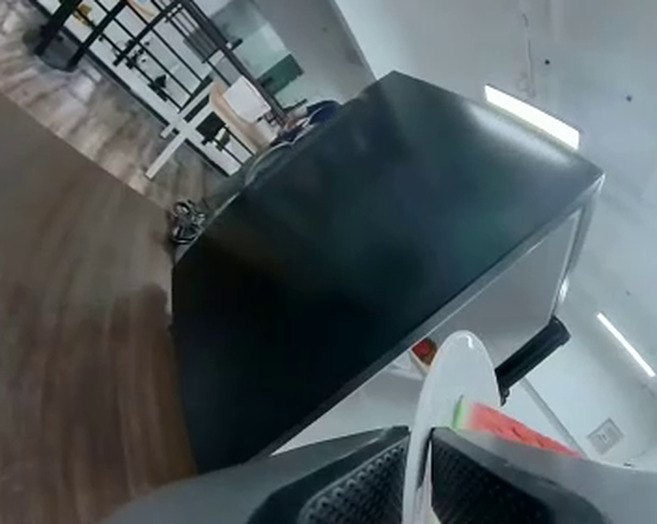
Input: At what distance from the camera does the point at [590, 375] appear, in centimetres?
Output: about 321.2 cm
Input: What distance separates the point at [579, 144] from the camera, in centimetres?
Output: about 164.5 cm
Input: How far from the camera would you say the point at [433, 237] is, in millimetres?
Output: about 212 mm
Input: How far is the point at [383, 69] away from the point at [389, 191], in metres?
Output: about 3.647 m
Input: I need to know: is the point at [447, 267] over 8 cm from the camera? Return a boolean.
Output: true
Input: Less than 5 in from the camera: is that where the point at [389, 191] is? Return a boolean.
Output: false
